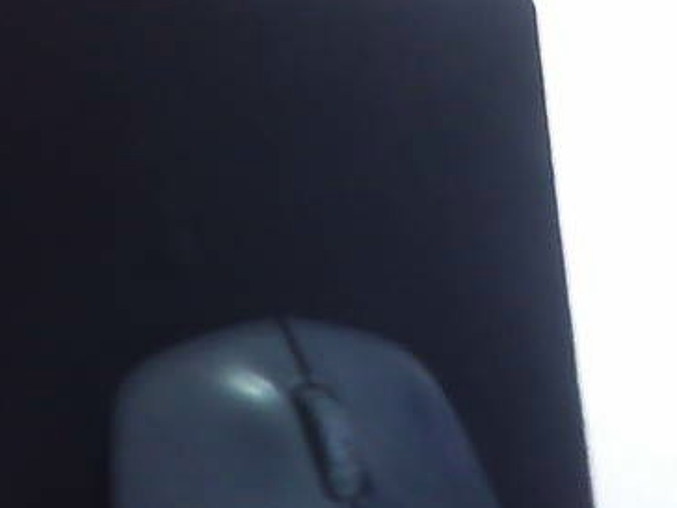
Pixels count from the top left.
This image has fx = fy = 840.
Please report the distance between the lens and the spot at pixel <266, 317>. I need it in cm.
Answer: 15.9
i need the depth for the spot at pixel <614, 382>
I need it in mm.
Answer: 191
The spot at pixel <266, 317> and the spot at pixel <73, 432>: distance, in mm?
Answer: 41
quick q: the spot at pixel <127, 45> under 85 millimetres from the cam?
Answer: no
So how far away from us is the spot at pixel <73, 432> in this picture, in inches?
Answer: 5.3
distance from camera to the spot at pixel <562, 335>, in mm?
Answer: 189
